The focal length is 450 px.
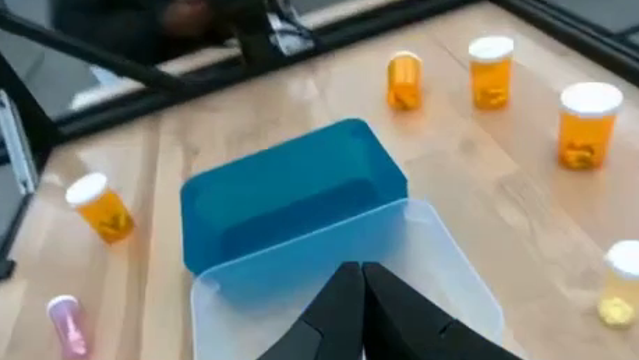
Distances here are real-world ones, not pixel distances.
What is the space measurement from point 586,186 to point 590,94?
78 millimetres

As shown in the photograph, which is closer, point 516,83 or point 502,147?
point 502,147

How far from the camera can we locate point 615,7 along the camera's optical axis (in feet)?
7.463

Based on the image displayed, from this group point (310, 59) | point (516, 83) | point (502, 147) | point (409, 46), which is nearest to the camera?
point (502, 147)

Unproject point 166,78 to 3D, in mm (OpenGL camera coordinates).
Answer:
(-230, 152, -682)

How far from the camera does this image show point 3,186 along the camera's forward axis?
2428 millimetres

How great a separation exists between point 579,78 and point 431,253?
30.7cm

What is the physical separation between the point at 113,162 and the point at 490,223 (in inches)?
19.63

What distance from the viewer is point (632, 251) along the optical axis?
0.870 ft

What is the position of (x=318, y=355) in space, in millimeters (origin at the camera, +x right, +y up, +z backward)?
(0, -24, -61)

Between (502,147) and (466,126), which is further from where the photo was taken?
(466,126)

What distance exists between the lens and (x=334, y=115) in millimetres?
575

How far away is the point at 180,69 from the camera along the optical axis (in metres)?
0.775

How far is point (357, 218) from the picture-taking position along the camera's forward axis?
335 mm

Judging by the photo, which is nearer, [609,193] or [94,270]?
[609,193]

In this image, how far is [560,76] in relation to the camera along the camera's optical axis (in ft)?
1.705

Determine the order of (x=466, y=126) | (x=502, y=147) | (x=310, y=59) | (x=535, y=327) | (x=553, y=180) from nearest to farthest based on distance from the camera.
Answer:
(x=535, y=327)
(x=553, y=180)
(x=502, y=147)
(x=466, y=126)
(x=310, y=59)

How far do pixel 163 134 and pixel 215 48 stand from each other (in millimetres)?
234

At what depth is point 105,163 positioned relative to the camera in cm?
62.7

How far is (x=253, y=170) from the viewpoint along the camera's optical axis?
0.436 meters

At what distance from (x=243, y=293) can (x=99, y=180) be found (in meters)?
0.226

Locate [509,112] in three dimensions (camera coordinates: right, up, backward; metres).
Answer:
(0.206, 0.073, -0.492)

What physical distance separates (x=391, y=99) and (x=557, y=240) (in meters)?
0.261
